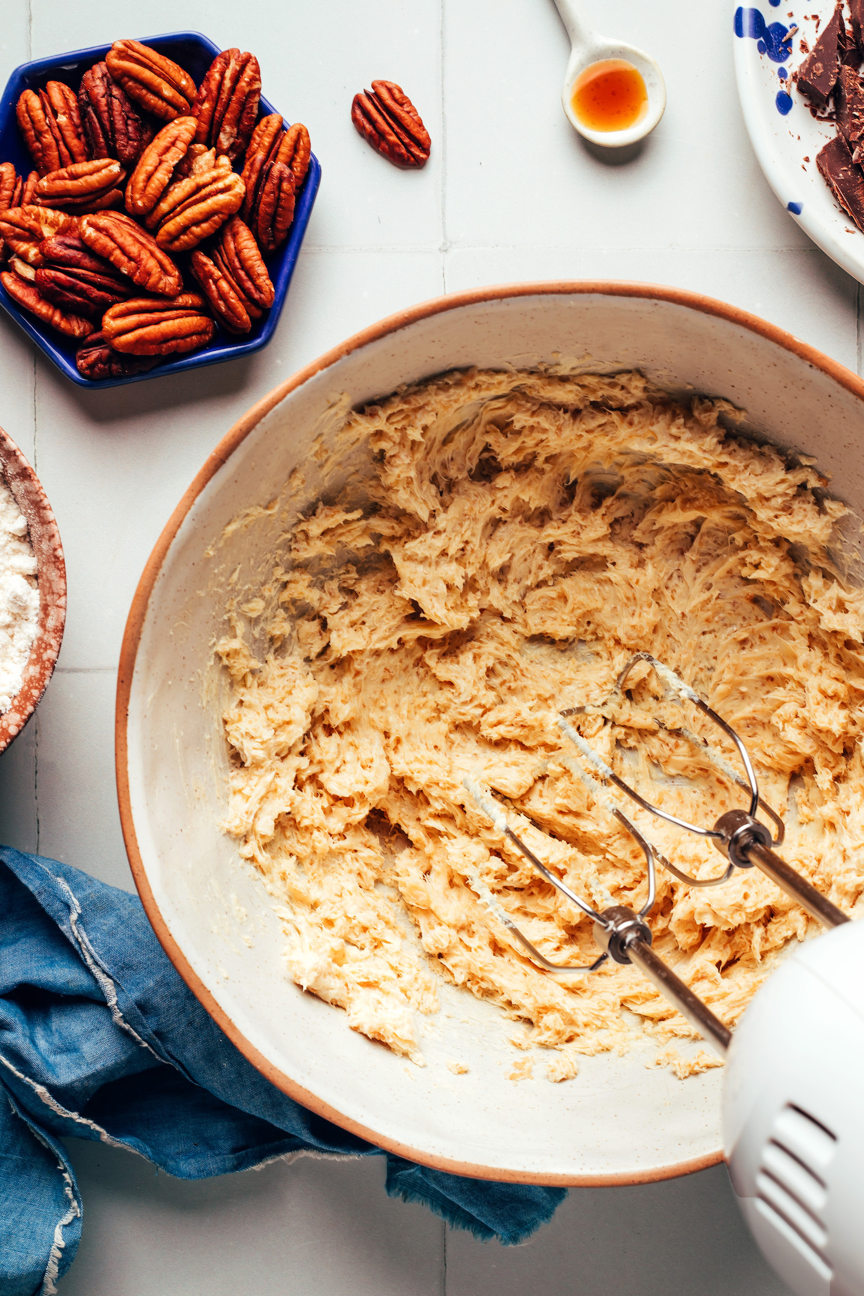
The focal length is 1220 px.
To grasp the pecan half near [158, 326], the gripper must open about 1.6 centimetres.
The distance from the camera to the pecan half near [158, 326] is 36.4 centimetres.
The longest visible dimension of the pecan half near [158, 326] is 3.3 centimetres.
